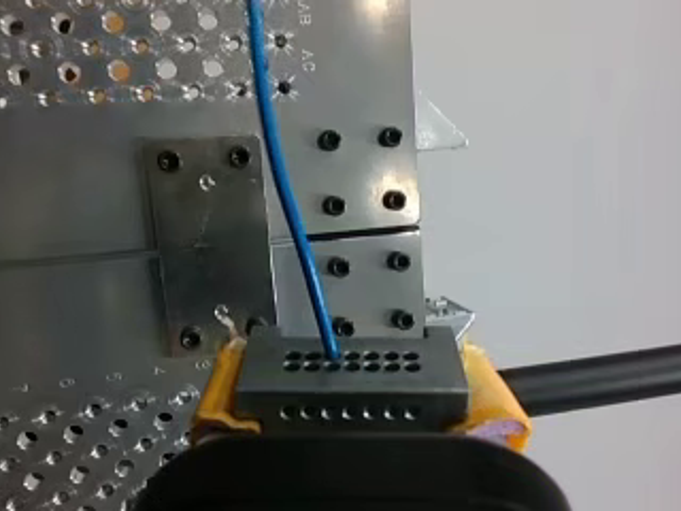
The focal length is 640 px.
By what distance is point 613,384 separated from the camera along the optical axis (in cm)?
38.1

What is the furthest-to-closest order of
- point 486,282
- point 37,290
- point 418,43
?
point 486,282, point 418,43, point 37,290

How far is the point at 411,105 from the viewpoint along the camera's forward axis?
30.7 centimetres

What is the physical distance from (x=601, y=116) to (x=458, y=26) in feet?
0.320

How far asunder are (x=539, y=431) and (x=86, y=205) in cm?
27.9

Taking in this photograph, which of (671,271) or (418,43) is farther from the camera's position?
(671,271)

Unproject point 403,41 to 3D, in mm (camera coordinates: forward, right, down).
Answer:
(303, 29, -100)

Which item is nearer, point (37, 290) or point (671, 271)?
point (37, 290)

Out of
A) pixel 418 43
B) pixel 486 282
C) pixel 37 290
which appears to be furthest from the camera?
pixel 486 282

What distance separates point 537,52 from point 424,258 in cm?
12.6

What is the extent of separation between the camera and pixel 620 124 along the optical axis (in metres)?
0.367

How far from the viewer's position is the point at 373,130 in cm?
30.5

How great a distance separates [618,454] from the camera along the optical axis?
38.9cm

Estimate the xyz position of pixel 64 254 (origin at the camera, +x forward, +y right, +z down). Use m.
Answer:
(0.284, -0.122, 0.000)

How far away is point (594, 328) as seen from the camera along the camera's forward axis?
15.18 inches

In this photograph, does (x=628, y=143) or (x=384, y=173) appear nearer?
(x=384, y=173)

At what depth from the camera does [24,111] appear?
0.902ft

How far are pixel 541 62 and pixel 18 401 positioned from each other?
12.27 inches

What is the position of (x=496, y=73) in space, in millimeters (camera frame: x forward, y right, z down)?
(348, 84, -98)

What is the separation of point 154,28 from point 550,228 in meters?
0.235

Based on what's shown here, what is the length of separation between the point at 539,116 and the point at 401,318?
0.464 ft

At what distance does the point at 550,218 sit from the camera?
1.211 ft

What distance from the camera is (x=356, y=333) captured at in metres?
0.315
